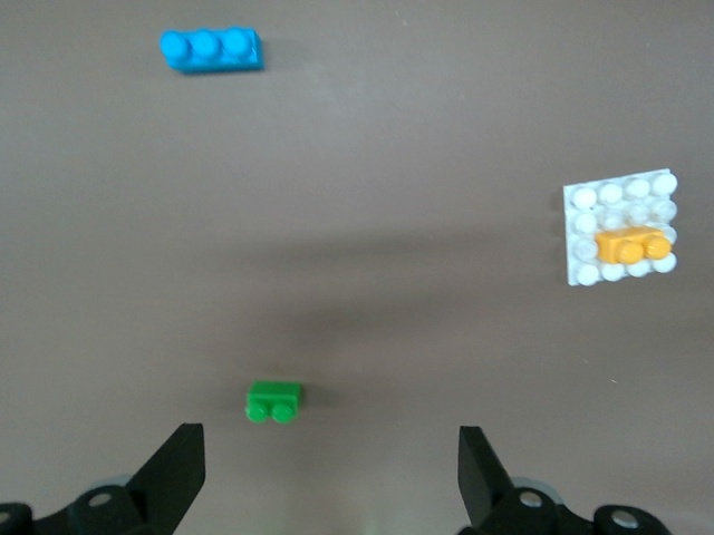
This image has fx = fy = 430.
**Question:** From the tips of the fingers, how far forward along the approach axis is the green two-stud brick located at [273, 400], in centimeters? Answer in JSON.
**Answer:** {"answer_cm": 37.3}

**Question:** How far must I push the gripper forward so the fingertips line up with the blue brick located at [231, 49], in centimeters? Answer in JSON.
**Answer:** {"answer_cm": 30.2}

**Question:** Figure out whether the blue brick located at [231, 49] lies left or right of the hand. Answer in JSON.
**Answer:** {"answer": "left"}

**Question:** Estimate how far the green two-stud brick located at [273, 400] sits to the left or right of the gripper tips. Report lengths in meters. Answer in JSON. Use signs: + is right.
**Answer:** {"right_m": -0.100}

